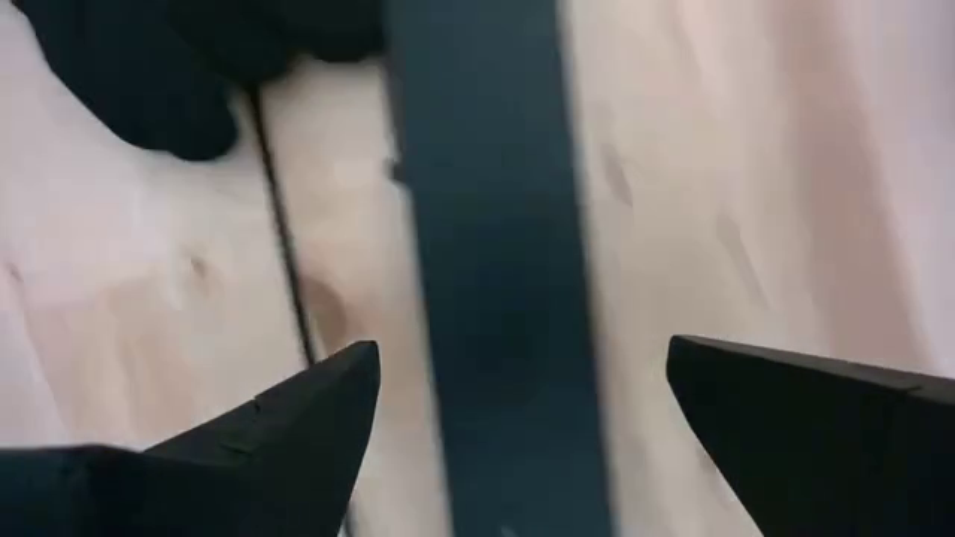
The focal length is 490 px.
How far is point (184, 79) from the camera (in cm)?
12.9
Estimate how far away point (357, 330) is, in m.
0.15
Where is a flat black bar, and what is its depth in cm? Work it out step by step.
Position in the image: (500, 299)
Endpoints: (423, 277), (585, 259)
Span in the image = √((585 - 423)² + (277 - 259)²) = 163 px
Physical span ≈ 4.8 cm
Distance = focal length · physical span / span in the image = 490 · 4.8 / 163 = 14.4 cm
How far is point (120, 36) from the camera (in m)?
0.13
